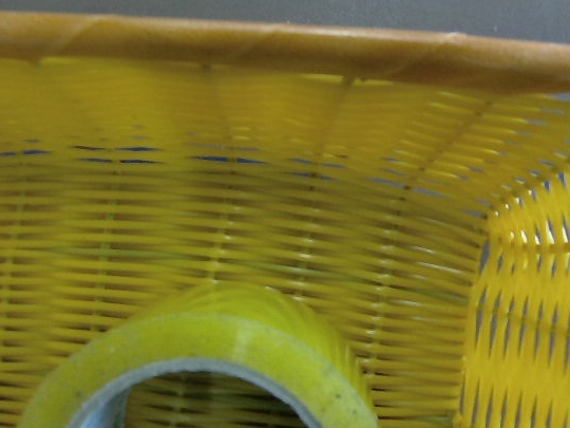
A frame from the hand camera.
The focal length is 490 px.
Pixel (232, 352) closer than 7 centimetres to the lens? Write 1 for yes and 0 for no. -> 0
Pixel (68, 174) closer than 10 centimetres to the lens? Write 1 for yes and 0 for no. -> 0
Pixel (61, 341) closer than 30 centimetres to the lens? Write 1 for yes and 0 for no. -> 1
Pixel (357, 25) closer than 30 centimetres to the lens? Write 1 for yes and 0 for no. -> 1
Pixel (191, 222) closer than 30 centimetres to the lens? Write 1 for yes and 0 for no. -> 1
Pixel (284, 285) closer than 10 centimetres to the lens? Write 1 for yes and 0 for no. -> 0
